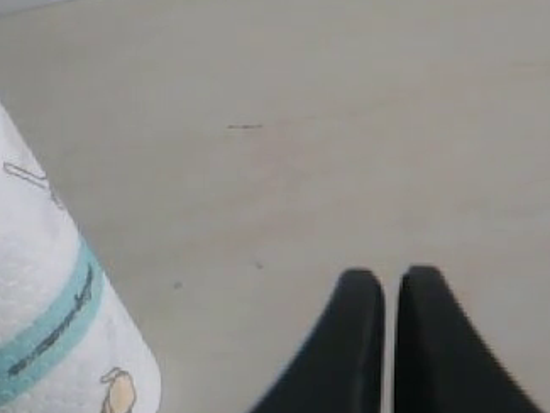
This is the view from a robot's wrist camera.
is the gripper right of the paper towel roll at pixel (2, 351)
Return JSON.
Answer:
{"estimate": true}
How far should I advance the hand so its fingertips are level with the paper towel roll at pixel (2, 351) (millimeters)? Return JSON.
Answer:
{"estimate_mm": 126}
